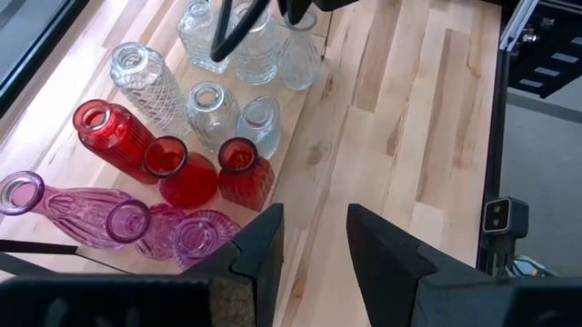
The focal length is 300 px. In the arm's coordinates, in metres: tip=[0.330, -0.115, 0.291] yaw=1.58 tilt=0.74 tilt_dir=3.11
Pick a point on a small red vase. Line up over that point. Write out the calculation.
Small red vase: at (183, 168)
Where the gripper would land: (293, 267)
Error right in the picture ≈ -0.110 m
Error up in the picture ≈ 0.082 m
Picture right, in the arm's axes = (cos(yaw), sin(yaw)) = (cos(1.58), sin(1.58)) = (-0.009, 1.000)
Picture up, in the arm's axes = (-sin(yaw), cos(yaw)) = (-1.000, -0.009)
Move = error right × picture right + error up × picture up = -0.110 × (-0.009, 1.000) + 0.082 × (-1.000, -0.009) = (-0.081, -0.111) m
New position = tip + move = (0.330, -0.115) + (-0.081, -0.111) = (0.249, -0.226) m
Length of the move = √((-0.081)² + (-0.111)²) = 0.137 m
Lined up before the move (within 0.02 m)? 0.137 ≥ 0.02, so no
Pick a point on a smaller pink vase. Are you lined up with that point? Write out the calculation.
Smaller pink vase: at (206, 230)
Where the gripper would land: (293, 267)
Error right in the picture ≈ -0.078 m
Error up in the picture ≈ 0.021 m
Picture right, in the arm's axes = (cos(yaw), sin(yaw)) = (cos(1.58), sin(1.58)) = (-0.009, 1.000)
Picture up, in the arm's axes = (-sin(yaw), cos(yaw)) = (-1.000, -0.009)
Move = error right × picture right + error up × picture up = -0.078 × (-0.009, 1.000) + 0.021 × (-1.000, -0.009) = (-0.020, -0.078) m
New position = tip + move = (0.330, -0.115) + (-0.020, -0.078) = (0.310, -0.193) m
Length of the move = √((-0.020)² + (-0.078)²) = 0.081 m
Lined up (within 0.02 m)? 0.081 ≥ 0.02, so no
